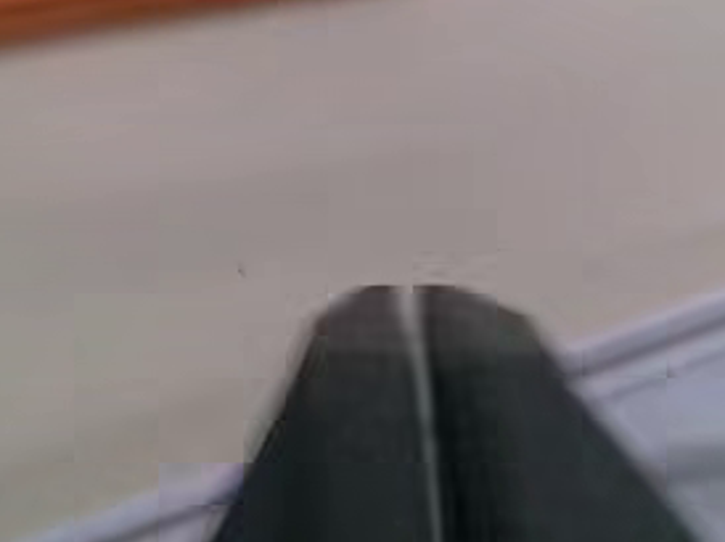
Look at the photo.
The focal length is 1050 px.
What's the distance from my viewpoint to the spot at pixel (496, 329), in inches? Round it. 3 inches
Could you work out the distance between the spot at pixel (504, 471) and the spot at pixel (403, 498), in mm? 7 millimeters
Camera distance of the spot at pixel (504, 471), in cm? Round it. 7 centimeters
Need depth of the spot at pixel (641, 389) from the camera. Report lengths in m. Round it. 0.17 meters
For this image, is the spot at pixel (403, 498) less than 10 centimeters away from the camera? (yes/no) yes
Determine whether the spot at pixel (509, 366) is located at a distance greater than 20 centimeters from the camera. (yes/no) no
